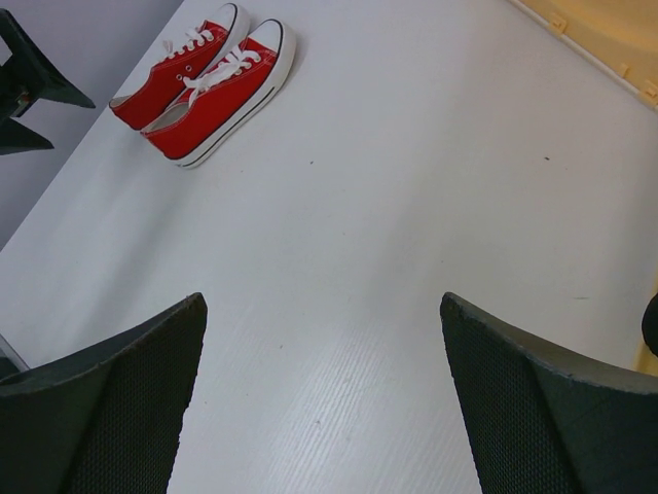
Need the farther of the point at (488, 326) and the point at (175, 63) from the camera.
The point at (175, 63).
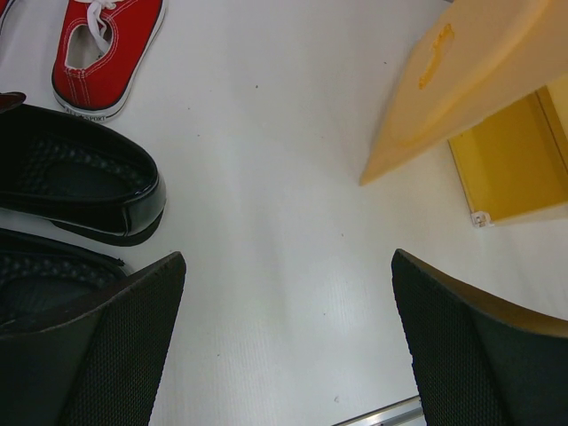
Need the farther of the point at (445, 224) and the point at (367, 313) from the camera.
The point at (445, 224).
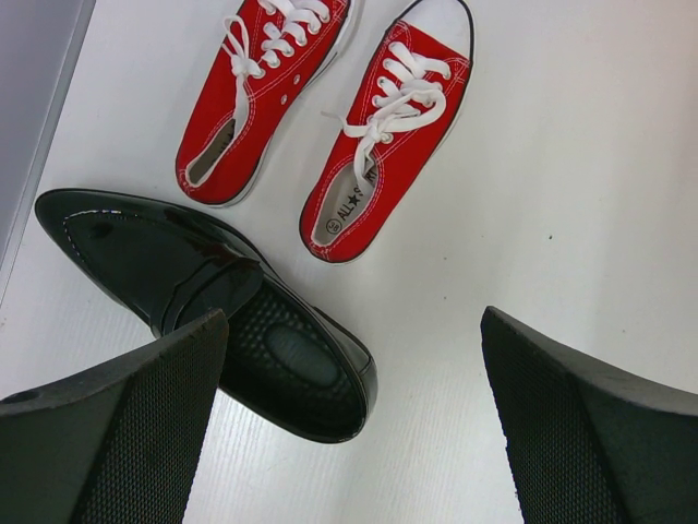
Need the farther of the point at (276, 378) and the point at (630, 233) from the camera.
The point at (630, 233).
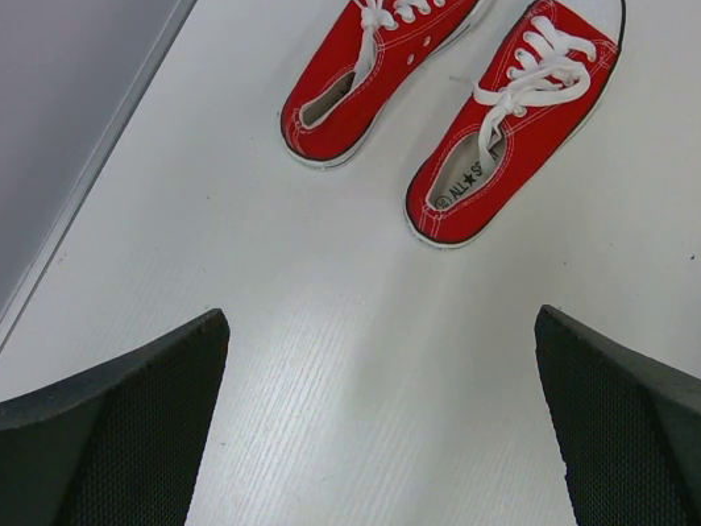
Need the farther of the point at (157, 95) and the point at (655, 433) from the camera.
The point at (157, 95).
